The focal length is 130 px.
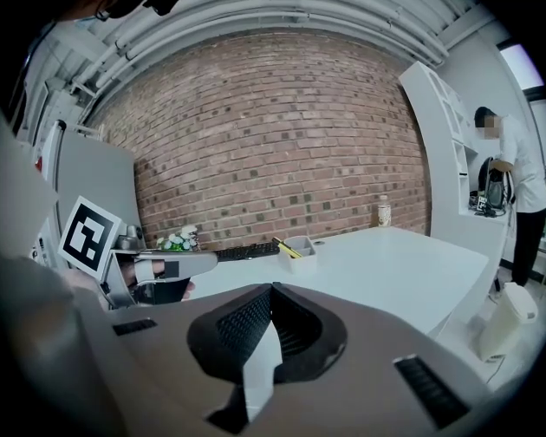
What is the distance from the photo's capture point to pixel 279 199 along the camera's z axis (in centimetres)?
67.5

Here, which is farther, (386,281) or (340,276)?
(340,276)

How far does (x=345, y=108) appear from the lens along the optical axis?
59.9cm

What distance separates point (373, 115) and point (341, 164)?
0.47 meters

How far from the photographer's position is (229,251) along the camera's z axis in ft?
2.12

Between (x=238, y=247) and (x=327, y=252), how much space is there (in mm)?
443

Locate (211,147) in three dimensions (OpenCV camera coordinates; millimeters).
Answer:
(-335, -389, 630)

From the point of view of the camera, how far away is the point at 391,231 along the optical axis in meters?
0.55

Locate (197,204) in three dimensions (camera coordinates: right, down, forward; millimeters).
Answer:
(-426, -81, 672)

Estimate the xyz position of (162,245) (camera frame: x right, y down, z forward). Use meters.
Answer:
(-0.520, 0.129, 0.501)

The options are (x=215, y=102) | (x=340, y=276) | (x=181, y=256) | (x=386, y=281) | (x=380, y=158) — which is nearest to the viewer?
(x=181, y=256)

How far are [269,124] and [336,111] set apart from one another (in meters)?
0.42

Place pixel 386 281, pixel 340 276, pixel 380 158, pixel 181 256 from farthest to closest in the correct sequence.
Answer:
pixel 380 158 → pixel 340 276 → pixel 386 281 → pixel 181 256

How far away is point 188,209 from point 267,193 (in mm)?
463

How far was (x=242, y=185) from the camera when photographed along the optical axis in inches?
26.07

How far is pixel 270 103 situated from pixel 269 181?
46.1cm

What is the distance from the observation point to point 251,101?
0.59m

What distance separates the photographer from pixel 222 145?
2.064ft

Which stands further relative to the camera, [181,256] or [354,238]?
[354,238]

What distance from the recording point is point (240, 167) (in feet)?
2.13

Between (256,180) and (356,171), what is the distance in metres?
0.57

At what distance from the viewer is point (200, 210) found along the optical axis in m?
0.68

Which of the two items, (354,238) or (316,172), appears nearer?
(354,238)
